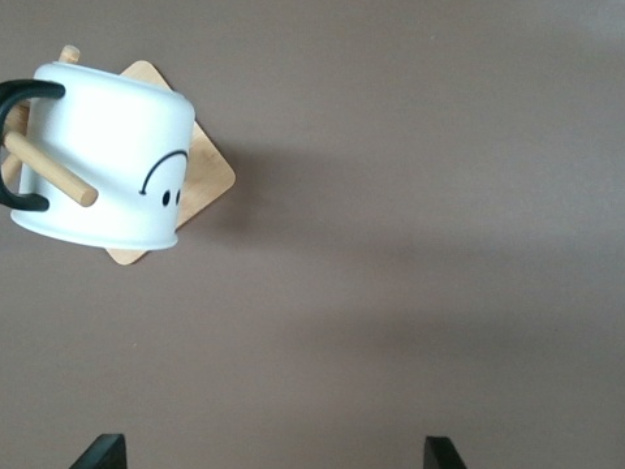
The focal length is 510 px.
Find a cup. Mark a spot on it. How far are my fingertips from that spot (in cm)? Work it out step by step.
Where the fingertips would meet: at (275, 463), depth: about 16.4 cm
Cup: at (119, 130), depth: about 25.2 cm
Ahead = object depth - fingertip depth = 25.2 - 16.4 = 8.8 cm
Right of the fingertips: about -8.4 cm
Down from the fingertips: about -13.3 cm
Distance = sqrt(ahead^2 + right^2 + down^2) = sqrt(8.8^2 + (-8.4)^2 + (-13.3)^2) = 18.0 cm
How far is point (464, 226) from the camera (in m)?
0.57
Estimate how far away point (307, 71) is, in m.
0.54
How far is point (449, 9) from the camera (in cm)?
54.1
